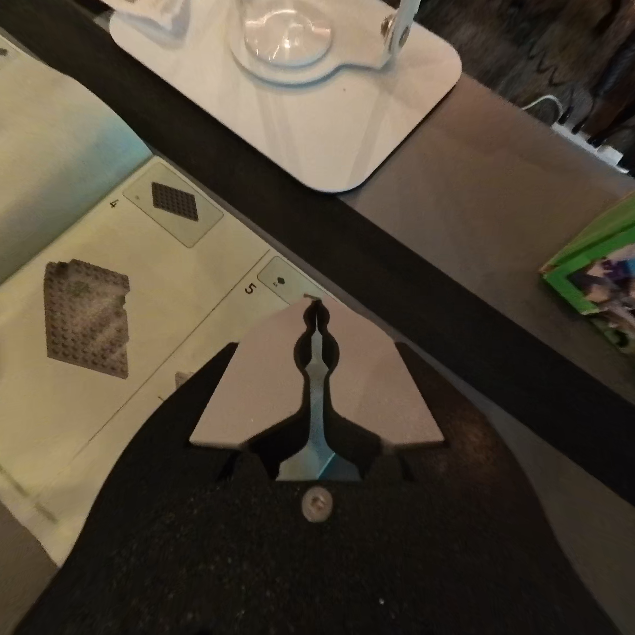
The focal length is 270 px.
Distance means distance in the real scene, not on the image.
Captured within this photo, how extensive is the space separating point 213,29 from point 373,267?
0.215 metres

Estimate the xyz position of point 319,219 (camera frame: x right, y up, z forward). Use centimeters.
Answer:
(0.1, 6.2, 16.8)

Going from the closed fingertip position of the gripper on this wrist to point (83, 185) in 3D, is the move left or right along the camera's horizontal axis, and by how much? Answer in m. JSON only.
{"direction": "left", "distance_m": 0.135}

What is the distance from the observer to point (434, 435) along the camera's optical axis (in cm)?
6.5

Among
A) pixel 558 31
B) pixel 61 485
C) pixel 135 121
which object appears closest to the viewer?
pixel 61 485

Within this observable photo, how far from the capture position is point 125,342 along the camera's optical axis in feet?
0.467

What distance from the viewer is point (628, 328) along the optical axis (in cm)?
14.0

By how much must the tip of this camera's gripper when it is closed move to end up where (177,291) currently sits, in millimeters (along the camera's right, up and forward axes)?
(-79, 6, 6)

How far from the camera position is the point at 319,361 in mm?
146

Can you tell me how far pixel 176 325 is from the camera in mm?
146

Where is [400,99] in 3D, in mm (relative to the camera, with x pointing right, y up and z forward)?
(59, 155, 189)

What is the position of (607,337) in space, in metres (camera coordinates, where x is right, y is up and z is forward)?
(0.170, -0.012, 0.156)

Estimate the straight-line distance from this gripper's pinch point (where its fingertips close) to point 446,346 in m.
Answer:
0.079

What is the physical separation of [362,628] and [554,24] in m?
2.130

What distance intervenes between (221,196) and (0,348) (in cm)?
14.2

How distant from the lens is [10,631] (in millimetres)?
115

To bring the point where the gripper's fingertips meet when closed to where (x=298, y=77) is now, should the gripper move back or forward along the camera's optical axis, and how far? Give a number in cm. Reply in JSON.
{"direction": "forward", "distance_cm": 4.0}

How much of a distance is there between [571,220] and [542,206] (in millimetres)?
20

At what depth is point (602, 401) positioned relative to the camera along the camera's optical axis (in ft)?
0.490

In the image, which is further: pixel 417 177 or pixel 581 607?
pixel 417 177

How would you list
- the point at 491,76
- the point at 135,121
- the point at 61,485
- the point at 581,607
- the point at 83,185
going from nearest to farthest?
the point at 581,607
the point at 61,485
the point at 83,185
the point at 135,121
the point at 491,76

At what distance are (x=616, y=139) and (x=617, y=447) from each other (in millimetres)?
1567

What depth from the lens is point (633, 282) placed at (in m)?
0.129

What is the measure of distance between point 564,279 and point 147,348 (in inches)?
9.07

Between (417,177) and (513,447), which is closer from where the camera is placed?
(513,447)

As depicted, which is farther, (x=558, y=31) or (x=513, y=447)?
(x=558, y=31)

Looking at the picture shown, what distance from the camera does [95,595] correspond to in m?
0.039
